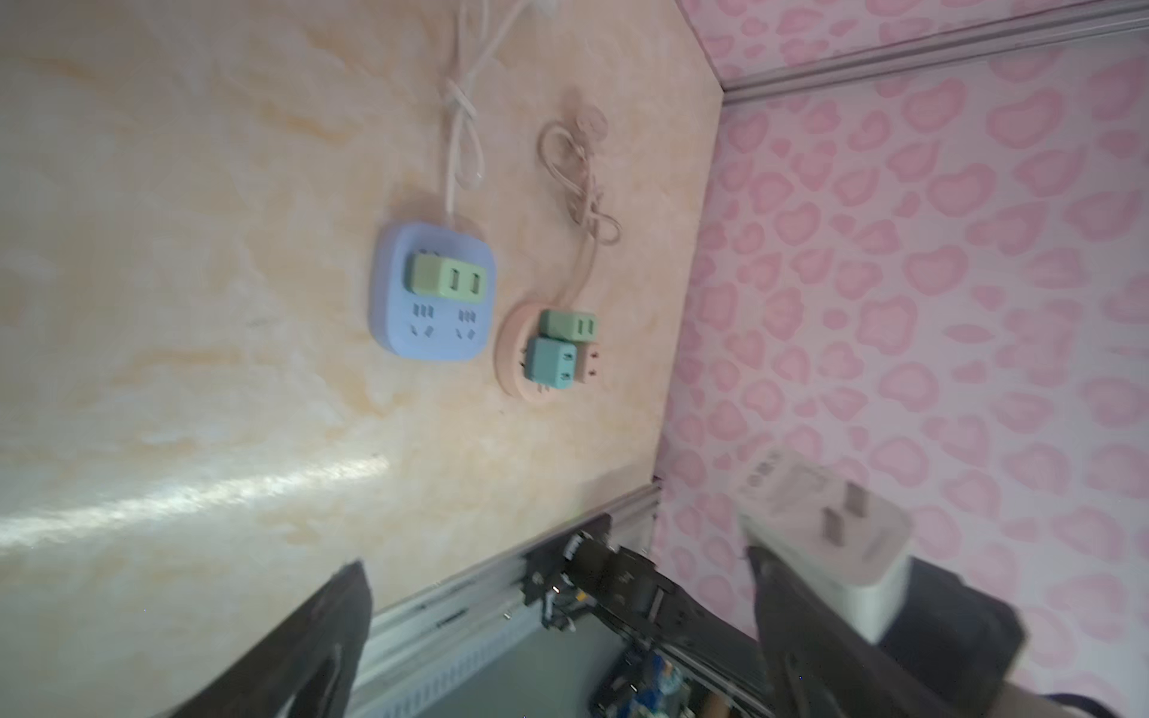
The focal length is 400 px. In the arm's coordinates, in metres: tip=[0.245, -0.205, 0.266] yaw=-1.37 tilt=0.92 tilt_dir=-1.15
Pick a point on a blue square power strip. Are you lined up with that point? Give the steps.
Blue square power strip: at (428, 338)
Spot straight below the gripper: (220, 370)
Error right in the picture ≈ 0.122 m
Error up in the picture ≈ 0.000 m
Picture right, in the arm's axes = (cos(yaw), sin(yaw)) = (cos(-1.37), sin(-1.37)) = (0.199, -0.980)
Picture up, in the arm's axes = (-sin(yaw), cos(yaw)) = (0.980, 0.199)
Move = error right × picture right + error up × picture up = 0.122 × (0.199, -0.980) + 0.000 × (0.980, 0.199) = (0.024, -0.120) m
Goal = tip + move = (0.245, -0.205) + (0.024, -0.120) = (0.269, -0.325) m
Distance to move = √(0.024² + (-0.120)²) = 0.122 m
Lined up (within 0.02 m)? 0.122 ≥ 0.02, so no
